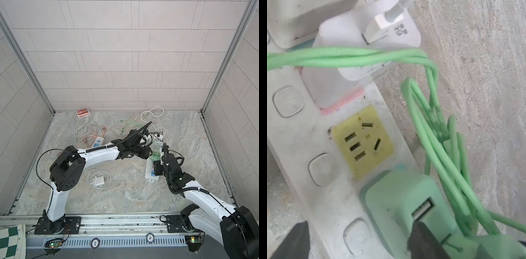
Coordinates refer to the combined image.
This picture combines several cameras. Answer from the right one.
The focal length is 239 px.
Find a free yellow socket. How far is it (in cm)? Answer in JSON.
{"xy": [362, 145], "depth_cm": 15.3}
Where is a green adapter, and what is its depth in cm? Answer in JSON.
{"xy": [400, 200], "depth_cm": 10.6}
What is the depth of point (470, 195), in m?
0.115
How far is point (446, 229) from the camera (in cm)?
11.0
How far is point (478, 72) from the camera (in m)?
0.260
